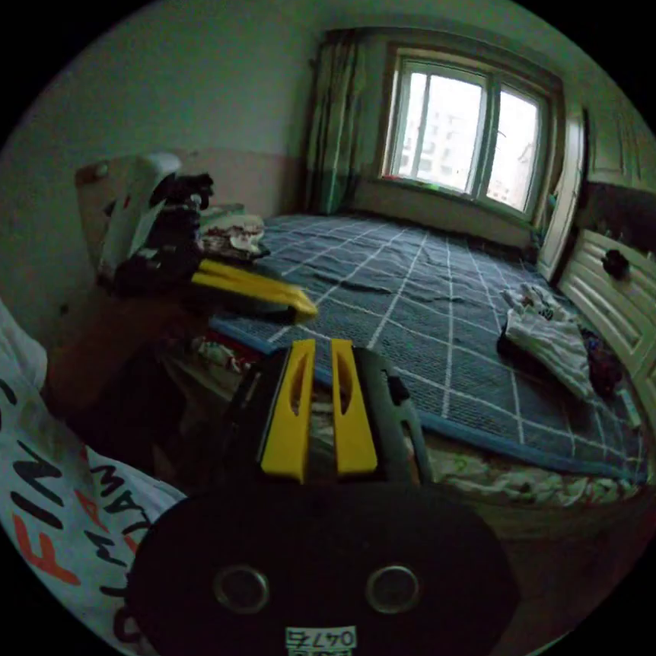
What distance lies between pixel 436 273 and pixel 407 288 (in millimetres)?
385

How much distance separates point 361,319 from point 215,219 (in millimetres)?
1205

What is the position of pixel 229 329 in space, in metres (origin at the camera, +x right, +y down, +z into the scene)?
(-0.274, 0.002, 0.562)

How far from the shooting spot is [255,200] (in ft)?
6.44

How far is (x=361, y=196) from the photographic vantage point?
2.47 metres

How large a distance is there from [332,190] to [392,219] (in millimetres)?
821

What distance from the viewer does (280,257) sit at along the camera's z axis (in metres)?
1.07

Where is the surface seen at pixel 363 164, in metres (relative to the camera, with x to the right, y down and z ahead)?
(0.432, -2.051, 2.230)

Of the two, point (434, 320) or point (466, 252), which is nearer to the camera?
point (434, 320)

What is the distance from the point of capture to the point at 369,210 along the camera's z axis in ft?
8.26

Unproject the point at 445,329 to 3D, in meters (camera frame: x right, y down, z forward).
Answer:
(0.412, 0.002, 0.687)

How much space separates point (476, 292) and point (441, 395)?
820 millimetres

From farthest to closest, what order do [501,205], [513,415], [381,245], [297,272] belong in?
[501,205], [381,245], [297,272], [513,415]

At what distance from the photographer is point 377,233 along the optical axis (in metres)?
1.78

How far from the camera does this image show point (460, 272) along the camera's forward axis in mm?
1227

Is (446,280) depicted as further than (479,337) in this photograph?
Yes

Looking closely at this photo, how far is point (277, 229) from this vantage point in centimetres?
164.3

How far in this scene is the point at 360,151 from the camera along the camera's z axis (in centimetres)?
213.9

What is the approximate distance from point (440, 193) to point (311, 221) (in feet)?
5.18

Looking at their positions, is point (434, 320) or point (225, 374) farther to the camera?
point (434, 320)

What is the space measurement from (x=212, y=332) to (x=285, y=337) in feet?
0.70

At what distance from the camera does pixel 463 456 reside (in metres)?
0.36

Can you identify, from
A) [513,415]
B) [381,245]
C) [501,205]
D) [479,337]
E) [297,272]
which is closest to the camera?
[513,415]
